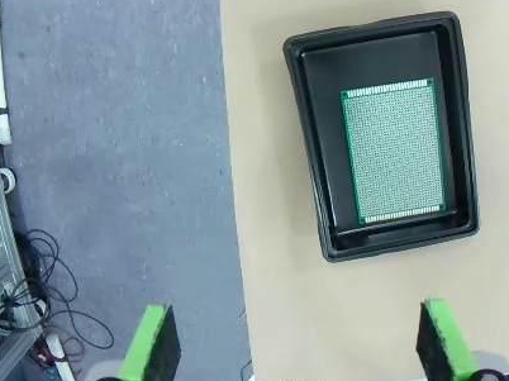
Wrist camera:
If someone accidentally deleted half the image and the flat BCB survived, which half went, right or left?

left

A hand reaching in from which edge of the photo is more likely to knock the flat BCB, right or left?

right

